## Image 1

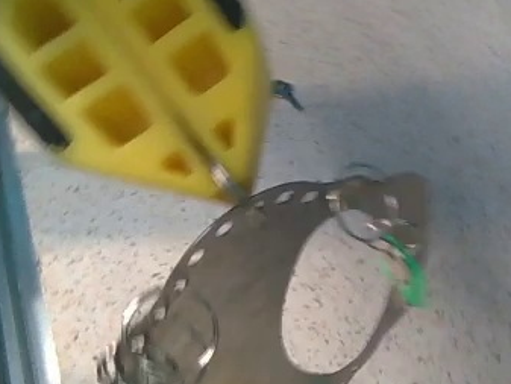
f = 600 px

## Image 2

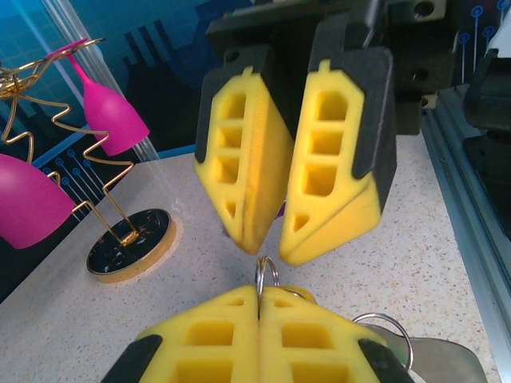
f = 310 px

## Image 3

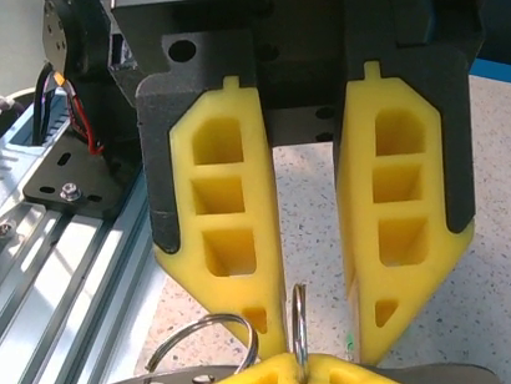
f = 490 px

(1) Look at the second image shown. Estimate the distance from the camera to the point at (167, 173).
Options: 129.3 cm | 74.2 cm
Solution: 74.2 cm
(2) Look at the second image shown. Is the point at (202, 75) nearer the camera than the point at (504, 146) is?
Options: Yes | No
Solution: No
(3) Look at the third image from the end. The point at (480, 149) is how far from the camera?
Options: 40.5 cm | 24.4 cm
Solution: 40.5 cm
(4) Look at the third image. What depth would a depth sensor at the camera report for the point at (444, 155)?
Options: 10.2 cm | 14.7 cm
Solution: 10.2 cm
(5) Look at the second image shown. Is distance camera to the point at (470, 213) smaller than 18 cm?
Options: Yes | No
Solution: No
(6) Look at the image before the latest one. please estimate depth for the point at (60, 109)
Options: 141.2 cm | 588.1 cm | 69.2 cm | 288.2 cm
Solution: 69.2 cm
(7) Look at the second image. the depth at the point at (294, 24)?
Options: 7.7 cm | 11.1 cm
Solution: 11.1 cm
